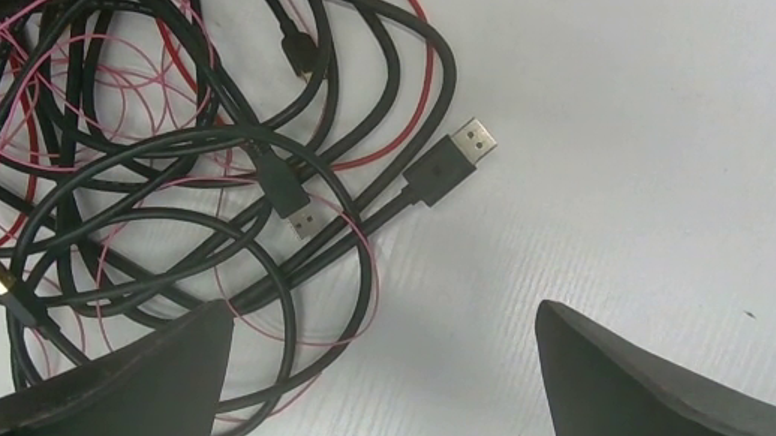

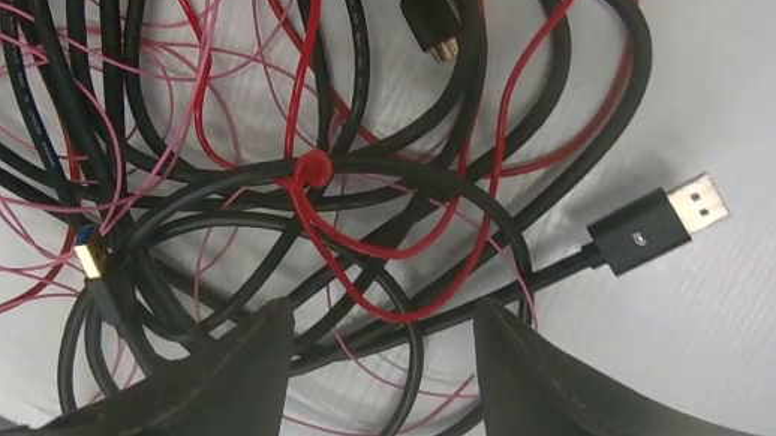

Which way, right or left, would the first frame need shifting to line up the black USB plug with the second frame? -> right
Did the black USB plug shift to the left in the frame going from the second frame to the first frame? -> yes
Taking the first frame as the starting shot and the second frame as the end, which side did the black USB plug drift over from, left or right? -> left
